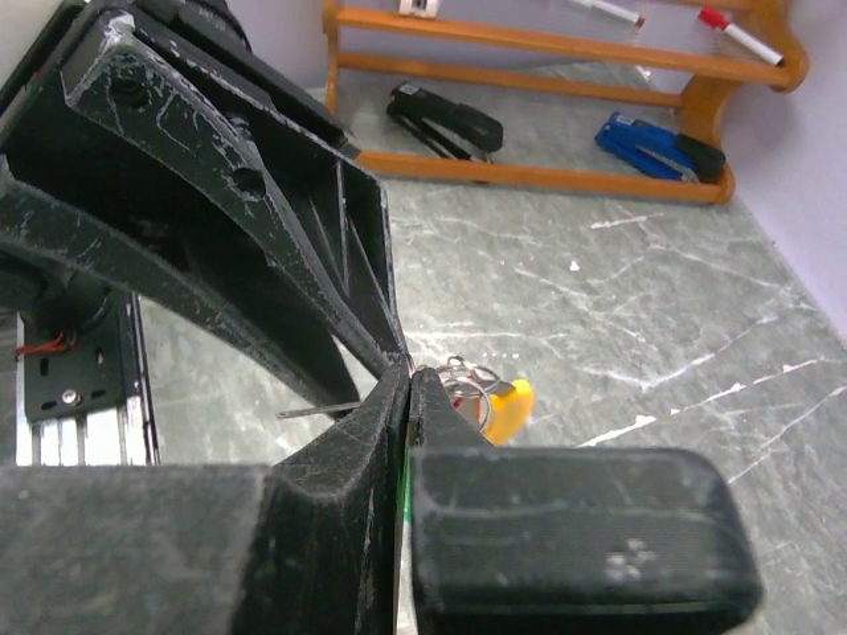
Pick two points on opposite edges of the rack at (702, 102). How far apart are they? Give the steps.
Physical span ≈ 50.8 cm
Edge pixels: (328, 73), (806, 73)
Span in pixels = 806 - 328 = 478 px
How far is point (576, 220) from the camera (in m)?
0.61
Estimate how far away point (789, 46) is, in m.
0.55
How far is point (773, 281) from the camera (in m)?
0.61
